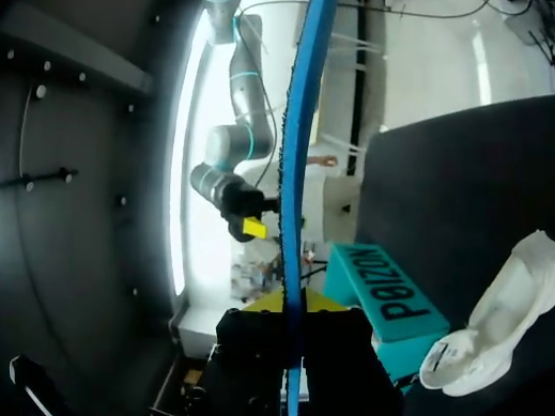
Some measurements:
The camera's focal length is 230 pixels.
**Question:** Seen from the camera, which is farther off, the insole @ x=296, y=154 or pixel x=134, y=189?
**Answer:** pixel x=134, y=189

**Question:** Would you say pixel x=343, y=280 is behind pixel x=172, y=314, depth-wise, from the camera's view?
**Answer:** no

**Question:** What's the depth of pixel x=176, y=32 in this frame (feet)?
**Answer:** about 8.0 ft

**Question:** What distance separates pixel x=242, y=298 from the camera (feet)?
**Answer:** about 11.6 ft

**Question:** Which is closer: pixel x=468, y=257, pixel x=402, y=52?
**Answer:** pixel x=468, y=257

